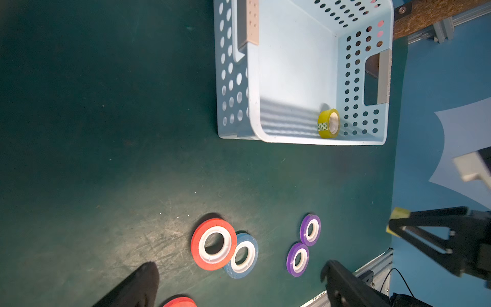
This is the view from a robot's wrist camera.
[request] After a 100 mm push forward along its pointing axis, is the end effector still shy of the blue tape roll located at (237, 271)?
1. No
2. Yes
[reply] 1
[request] Give me the side offset to the blue tape roll located at (237, 271), measured from the fingertips. I need it in millimetres.
[reply] left by 6 mm
[request] Could you tell me how far to the left or right the red tape roll located at (210, 262) is from the fingers?
1. right by 37 mm
2. left by 37 mm
[reply] 2
[request] In the approach direction, what's the distance between the fingertips and the red tape roll located at (210, 262)?
1. 171 mm
2. 105 mm
3. 65 mm
4. 40 mm
[reply] 3
[request] Check the wrist cam and decide if the hand goes up or down to aim at the red tape roll located at (210, 262).
1. down
2. up
[reply] 1
[request] How far above or below the gripper's pointing line is the blue tape roll located at (237, 271) in the wrist camera image?
1. up by 135 mm
2. down by 135 mm
[reply] 2
